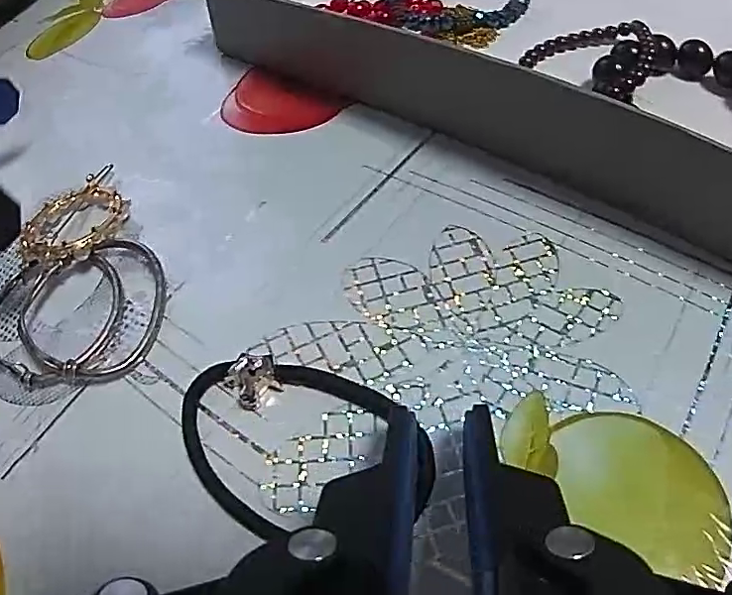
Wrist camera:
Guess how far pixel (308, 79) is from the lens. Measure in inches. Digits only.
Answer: 8.5
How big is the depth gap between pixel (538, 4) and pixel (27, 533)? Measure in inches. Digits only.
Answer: 4.5
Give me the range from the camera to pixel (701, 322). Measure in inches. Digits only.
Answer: 5.4
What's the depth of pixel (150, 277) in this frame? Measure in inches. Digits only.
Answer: 6.7
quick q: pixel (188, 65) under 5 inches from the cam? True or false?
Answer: false
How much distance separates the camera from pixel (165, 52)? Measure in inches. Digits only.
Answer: 10.1
